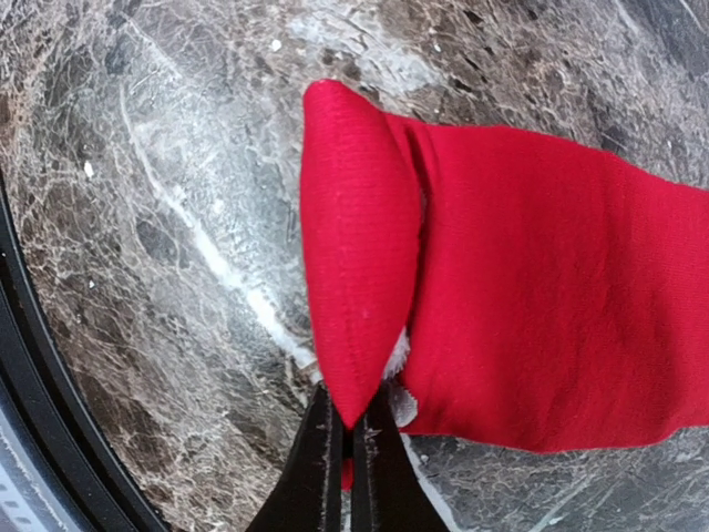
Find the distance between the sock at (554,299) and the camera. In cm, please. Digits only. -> 8.0
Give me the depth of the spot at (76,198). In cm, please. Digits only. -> 9.3
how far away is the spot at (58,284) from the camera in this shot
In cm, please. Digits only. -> 9.8
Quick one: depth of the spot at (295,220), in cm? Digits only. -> 9.0
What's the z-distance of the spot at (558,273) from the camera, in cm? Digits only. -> 8.0
